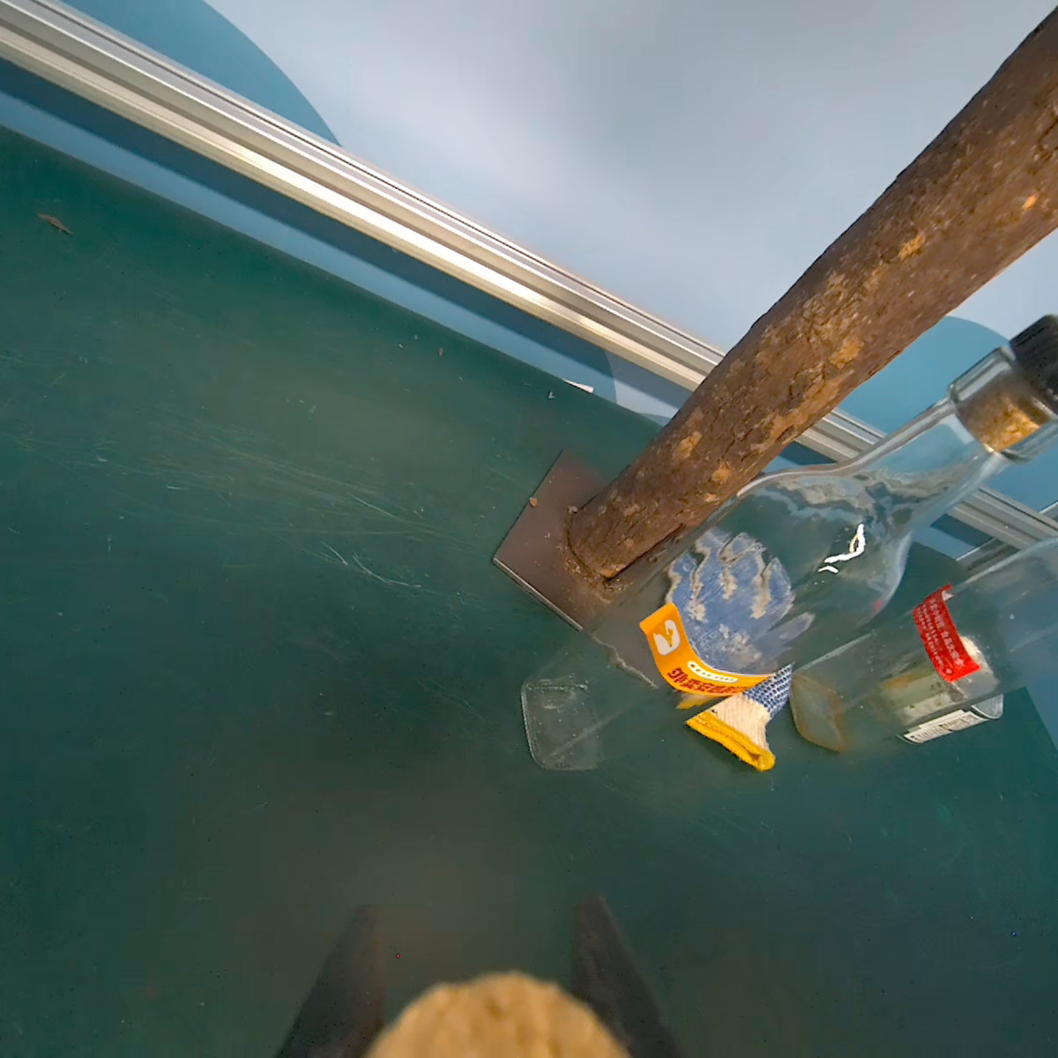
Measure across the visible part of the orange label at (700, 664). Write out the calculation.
Actual span ≈ 4.8 cm
Edge pixels: (640, 622), (738, 691)
Span in pixels = √((738 - 640)² + (691 - 622)²) = 120 px
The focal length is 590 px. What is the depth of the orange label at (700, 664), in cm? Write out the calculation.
Distance = focal length × actual span / span in pixels = 590 × 4.8 / 120 = 23.6 cm
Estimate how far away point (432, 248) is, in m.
0.422
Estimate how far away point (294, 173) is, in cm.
39.0
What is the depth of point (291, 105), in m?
0.408
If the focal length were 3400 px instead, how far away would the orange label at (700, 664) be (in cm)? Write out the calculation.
Distance = focal length × actual span / span in pixels = 3400 × 4.8 / 120 = 136.0 cm
